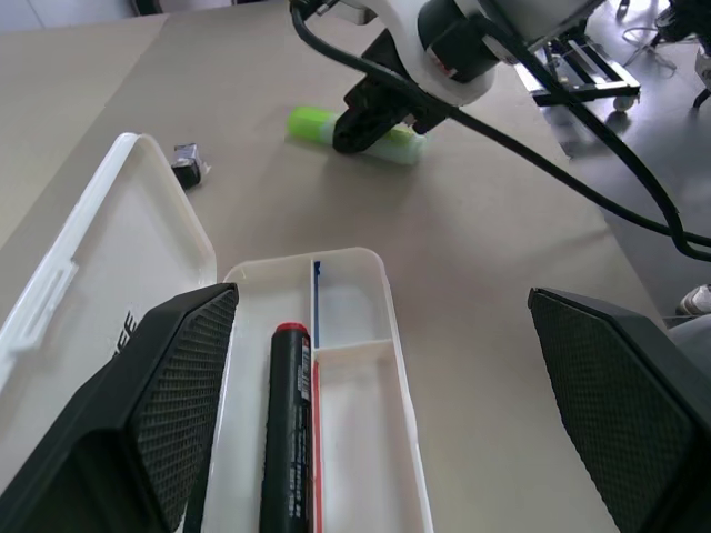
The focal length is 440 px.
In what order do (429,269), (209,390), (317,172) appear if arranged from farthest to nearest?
(317,172) → (429,269) → (209,390)

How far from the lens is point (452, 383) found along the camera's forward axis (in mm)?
176

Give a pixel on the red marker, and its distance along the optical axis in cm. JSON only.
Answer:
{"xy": [287, 434], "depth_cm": 15.4}

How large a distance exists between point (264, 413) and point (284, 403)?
21mm

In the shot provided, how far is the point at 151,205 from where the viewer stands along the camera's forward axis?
17.2 cm

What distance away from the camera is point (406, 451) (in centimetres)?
15.8

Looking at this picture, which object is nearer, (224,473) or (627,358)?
(627,358)

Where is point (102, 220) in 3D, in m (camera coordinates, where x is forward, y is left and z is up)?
(0.136, 0.077, 0.016)

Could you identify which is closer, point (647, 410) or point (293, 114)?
point (647, 410)

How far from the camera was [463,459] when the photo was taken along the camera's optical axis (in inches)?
6.12

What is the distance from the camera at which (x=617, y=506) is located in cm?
7.0

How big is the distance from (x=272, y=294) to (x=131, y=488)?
0.522ft

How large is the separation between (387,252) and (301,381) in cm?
8.9

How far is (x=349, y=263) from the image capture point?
0.217 metres

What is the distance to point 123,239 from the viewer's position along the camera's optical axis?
14.9cm

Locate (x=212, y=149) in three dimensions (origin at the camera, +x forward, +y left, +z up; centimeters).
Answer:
(31.8, 10.0, 8.9)

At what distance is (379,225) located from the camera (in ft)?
0.803

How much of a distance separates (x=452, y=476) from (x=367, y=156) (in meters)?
0.206
